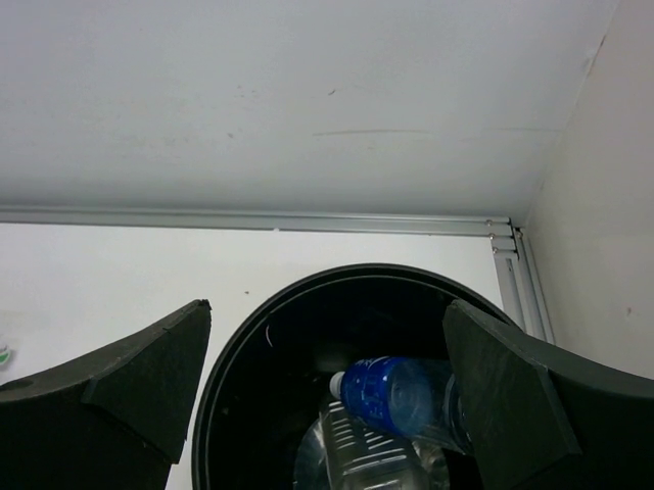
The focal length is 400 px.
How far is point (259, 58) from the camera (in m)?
0.531
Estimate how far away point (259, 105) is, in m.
0.586
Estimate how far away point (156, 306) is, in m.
0.615
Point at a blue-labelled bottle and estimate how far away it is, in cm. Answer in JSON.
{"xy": [393, 392], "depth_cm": 33.5}
